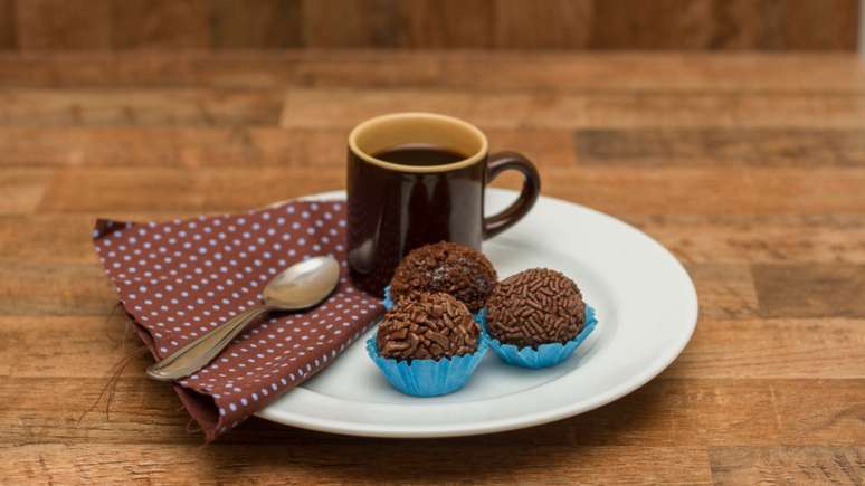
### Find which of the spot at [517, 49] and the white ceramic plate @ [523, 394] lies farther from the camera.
The spot at [517, 49]

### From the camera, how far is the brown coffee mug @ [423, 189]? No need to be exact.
807 millimeters

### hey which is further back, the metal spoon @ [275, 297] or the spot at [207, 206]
The spot at [207, 206]

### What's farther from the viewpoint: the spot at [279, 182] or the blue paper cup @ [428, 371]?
The spot at [279, 182]

